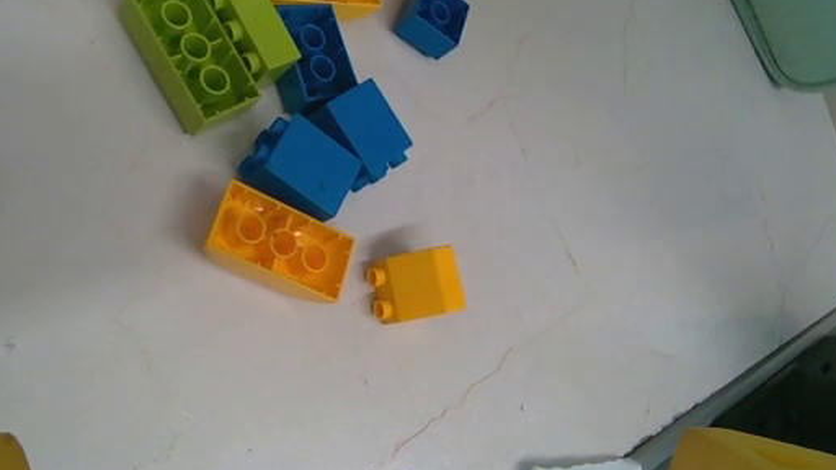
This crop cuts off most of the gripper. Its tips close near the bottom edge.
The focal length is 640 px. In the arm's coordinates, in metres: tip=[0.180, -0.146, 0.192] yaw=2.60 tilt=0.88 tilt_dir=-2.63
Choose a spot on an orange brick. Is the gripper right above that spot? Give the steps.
Orange brick: pixel (280, 239)
Going straight down, the gripper lands at: (106, 433)
Offset right in the image ≈ 0.061 m
Offset up in the image ≈ 0.080 m
Image right, in the arm's axes = (cos(yaw), sin(yaw)) = (cos(2.60), sin(2.60)) = (-0.857, 0.516)
Image up, in the arm's axes = (-sin(yaw), cos(yaw)) = (-0.516, -0.857)
Move = offset right × image right + offset up × image up = 0.061 × (-0.857, 0.516) + 0.080 × (-0.516, -0.857) = (-0.094, -0.037) m
New position = tip + move = (0.180, -0.146) + (-0.094, -0.037) = (0.086, -0.183) m
Length of the move = √((-0.094)² + (-0.037)²) = 0.101 m
Lined up (within 0.02 m)? 0.101 ≥ 0.02, so no
